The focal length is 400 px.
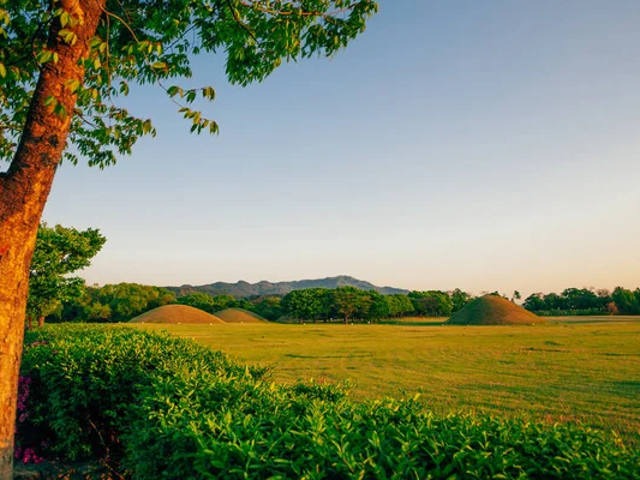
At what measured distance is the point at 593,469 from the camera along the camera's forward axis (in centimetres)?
263

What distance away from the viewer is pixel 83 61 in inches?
180

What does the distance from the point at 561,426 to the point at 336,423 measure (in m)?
1.97

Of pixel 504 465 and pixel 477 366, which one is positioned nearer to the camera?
pixel 504 465

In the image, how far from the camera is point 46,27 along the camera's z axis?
624 cm

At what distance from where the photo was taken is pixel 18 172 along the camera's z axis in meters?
4.45

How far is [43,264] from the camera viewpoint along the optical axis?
22.7 metres

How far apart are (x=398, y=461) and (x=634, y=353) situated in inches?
1088

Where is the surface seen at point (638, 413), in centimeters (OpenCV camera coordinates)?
(866, 473, 1096)

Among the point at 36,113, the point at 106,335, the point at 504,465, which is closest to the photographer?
the point at 504,465

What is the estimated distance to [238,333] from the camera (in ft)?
151

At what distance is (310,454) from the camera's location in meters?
2.82

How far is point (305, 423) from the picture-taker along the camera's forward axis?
3.39m

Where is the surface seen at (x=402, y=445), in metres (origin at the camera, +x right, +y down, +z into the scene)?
(0.58, 1.45, 2.81)

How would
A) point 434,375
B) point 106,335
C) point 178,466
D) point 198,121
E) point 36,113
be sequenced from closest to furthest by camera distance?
1. point 178,466
2. point 36,113
3. point 198,121
4. point 106,335
5. point 434,375

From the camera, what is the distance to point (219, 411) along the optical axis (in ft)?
12.9

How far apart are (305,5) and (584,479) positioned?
7.44m

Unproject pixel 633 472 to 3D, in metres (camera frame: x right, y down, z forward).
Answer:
(1.97, 1.46, 2.53)

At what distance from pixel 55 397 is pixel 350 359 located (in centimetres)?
1812

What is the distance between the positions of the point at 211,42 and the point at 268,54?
117 centimetres

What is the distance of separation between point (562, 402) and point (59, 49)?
14786 millimetres

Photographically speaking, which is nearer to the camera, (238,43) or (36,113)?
(36,113)

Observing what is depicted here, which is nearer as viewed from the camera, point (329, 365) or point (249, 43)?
point (249, 43)
